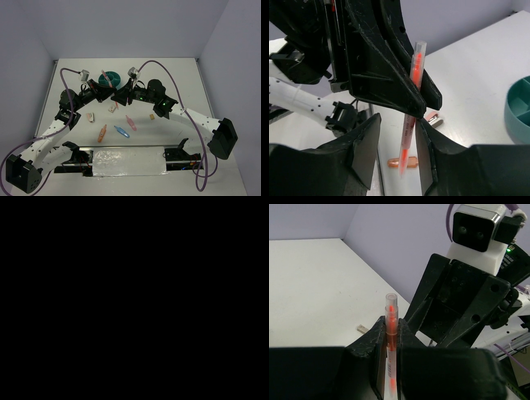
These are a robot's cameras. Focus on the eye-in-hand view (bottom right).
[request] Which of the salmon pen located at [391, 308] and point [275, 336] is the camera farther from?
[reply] point [275, 336]
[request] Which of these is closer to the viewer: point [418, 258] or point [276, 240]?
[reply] point [276, 240]
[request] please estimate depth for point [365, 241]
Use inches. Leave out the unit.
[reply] 33.3
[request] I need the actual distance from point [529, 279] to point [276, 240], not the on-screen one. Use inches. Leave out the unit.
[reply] 38.4
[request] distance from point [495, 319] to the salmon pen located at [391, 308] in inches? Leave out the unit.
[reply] 9.0
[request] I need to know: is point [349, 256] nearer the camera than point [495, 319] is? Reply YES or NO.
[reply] NO
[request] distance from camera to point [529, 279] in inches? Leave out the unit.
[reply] 24.6
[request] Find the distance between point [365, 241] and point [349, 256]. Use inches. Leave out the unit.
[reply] 4.9
